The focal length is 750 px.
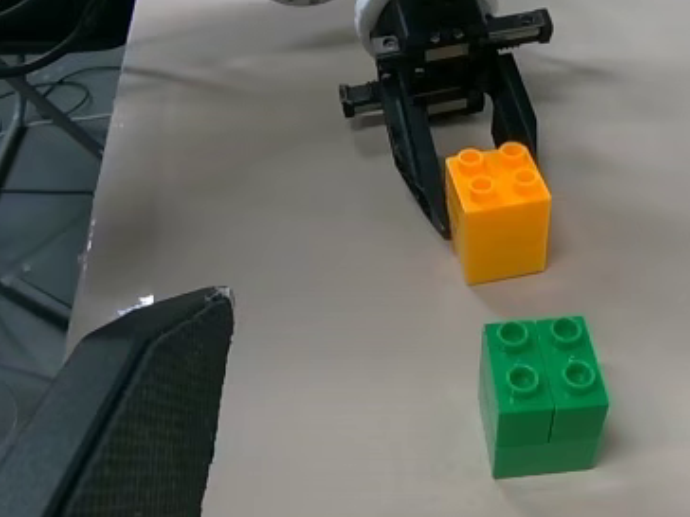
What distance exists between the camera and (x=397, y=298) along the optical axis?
0.286 metres

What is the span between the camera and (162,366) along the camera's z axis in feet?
0.257

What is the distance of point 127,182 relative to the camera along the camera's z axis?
350mm

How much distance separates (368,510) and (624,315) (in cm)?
11.6

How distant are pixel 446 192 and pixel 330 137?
0.272 feet

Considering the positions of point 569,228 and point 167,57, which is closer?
point 569,228

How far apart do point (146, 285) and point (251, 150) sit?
0.087 metres

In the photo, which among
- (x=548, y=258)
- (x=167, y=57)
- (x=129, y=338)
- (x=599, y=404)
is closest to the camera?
(x=129, y=338)

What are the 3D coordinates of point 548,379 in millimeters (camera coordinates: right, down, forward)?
(59, 35, 214)

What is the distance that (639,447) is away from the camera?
23.0cm

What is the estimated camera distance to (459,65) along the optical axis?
1.060 ft

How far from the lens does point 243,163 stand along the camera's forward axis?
352 millimetres

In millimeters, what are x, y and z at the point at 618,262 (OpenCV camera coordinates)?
(107, 2, 283)

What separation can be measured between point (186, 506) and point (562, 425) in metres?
0.154

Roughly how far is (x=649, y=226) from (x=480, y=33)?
0.107 metres

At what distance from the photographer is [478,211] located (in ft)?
0.851

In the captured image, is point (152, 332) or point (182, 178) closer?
point (152, 332)

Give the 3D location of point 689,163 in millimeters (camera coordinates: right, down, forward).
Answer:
(152, -42, 315)

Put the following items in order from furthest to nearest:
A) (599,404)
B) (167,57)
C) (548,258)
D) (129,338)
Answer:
(167,57) → (548,258) → (599,404) → (129,338)

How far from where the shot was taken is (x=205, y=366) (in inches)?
3.55

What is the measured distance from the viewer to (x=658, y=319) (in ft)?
0.859

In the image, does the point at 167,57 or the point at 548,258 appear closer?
the point at 548,258

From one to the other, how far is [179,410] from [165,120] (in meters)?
0.317
